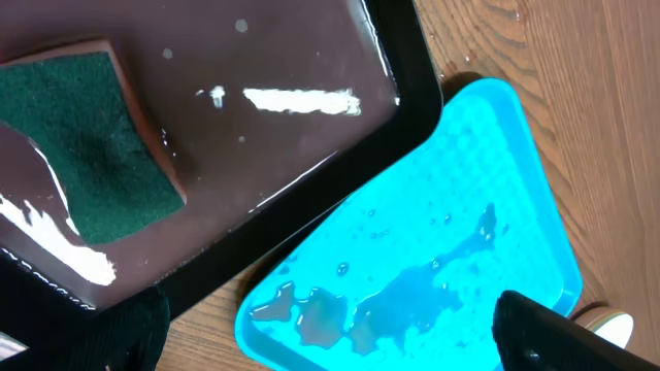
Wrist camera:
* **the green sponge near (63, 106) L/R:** left
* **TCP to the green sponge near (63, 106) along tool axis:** 3 in
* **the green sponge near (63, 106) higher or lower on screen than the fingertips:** higher
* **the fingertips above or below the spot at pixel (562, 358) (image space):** above
